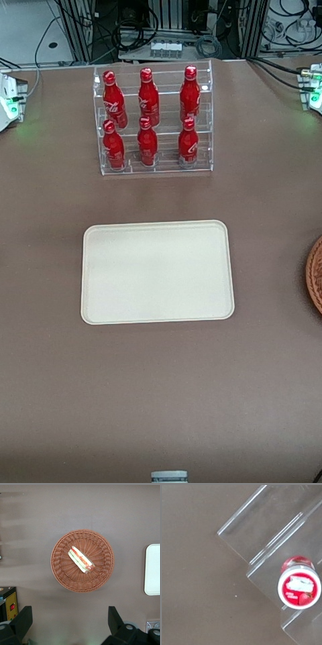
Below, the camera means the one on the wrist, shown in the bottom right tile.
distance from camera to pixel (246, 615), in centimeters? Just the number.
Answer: 59.2
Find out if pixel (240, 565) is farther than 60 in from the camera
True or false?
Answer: False
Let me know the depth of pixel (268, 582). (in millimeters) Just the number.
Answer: 568
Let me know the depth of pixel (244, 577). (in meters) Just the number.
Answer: 0.575
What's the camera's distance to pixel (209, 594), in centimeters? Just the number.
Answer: 59.3
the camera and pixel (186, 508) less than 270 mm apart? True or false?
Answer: False
